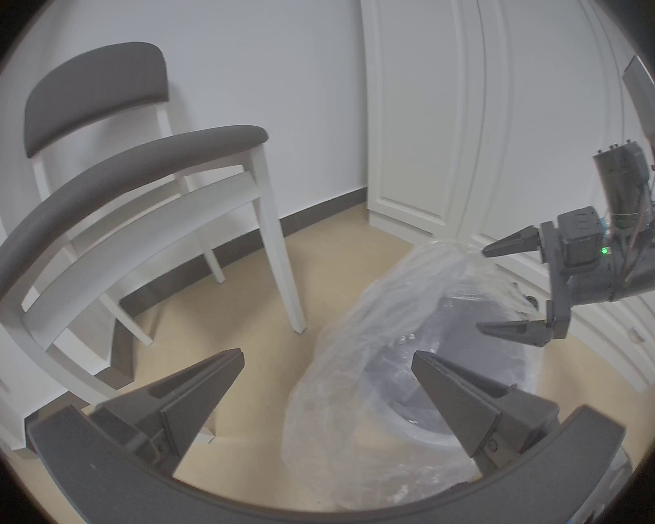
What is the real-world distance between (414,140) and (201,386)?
71.7 cm

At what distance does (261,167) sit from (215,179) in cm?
45.4

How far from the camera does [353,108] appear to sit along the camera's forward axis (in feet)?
2.452

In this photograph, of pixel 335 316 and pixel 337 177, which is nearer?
pixel 335 316

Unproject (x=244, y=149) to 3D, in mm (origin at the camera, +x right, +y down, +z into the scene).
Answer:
(-93, -126, 179)

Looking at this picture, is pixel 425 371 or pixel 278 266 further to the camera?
pixel 278 266

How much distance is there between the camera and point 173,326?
1.561 feet

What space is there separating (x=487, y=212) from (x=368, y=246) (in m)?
0.440

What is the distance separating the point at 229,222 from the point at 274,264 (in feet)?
1.472

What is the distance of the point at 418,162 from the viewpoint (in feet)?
1.765

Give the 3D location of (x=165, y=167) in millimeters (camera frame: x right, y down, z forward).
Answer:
(-138, -80, 117)

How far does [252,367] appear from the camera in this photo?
387 mm

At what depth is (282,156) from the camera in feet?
2.170

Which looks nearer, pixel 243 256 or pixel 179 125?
pixel 179 125

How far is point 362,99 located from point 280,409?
4.051 ft

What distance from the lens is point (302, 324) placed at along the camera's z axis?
446mm

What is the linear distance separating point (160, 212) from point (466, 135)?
67.3 centimetres

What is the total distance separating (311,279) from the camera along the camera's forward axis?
2.021 feet

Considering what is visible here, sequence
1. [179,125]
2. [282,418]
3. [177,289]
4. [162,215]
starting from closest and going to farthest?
1. [162,215]
2. [282,418]
3. [179,125]
4. [177,289]

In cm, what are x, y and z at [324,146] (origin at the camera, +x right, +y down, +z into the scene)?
(-1.4, -52.0, 75.8)

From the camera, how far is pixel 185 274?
0.592 metres

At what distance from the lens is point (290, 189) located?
29.82 inches

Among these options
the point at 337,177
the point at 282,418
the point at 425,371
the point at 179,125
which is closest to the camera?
the point at 425,371
